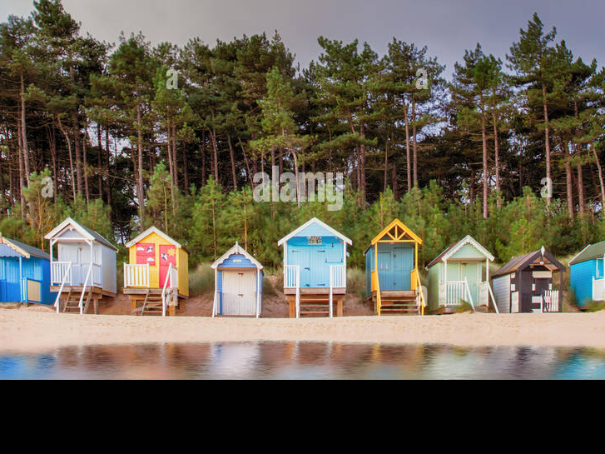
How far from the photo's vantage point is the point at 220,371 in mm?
13107

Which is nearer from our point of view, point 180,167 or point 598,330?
point 598,330

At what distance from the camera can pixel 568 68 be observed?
4136 cm

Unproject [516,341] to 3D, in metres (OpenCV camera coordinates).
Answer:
(5.85, 3.12, 18.96)

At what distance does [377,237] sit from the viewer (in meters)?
28.8

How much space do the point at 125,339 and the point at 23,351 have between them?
3.36 metres

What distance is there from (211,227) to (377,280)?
1011 cm

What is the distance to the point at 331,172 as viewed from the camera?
47389 millimetres

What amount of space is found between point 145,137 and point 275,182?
10.5 m

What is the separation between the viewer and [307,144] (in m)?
39.8

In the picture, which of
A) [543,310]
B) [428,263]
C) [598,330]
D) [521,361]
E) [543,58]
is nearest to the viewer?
[521,361]

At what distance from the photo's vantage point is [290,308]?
2861cm

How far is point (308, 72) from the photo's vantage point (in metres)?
51.0

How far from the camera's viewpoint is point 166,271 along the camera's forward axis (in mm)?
29150

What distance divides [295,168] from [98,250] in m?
15.0

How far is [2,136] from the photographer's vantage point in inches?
1903

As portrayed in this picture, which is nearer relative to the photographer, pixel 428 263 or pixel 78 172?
pixel 428 263

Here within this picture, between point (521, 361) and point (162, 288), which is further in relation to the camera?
point (162, 288)

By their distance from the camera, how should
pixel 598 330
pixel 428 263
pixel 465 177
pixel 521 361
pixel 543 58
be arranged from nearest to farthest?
pixel 521 361 → pixel 598 330 → pixel 428 263 → pixel 543 58 → pixel 465 177

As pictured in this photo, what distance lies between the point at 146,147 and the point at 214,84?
6.42 m

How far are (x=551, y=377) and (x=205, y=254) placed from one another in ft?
79.4

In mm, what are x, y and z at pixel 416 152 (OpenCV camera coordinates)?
(7674, -4986, 46614)

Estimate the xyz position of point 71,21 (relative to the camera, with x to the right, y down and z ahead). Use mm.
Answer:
(-14486, -12871, 43217)
